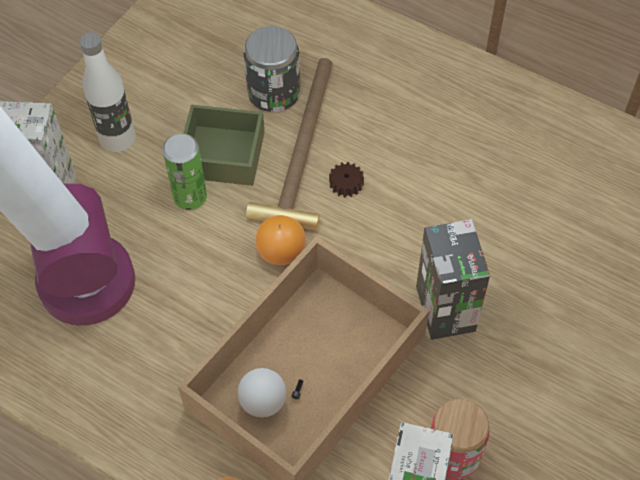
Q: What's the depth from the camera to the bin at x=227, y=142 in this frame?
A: approximately 5.6 ft
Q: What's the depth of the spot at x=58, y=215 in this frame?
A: approximately 4.5 ft
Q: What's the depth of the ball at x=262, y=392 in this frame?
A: approximately 4.7 ft
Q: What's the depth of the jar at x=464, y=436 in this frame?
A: approximately 4.4 ft
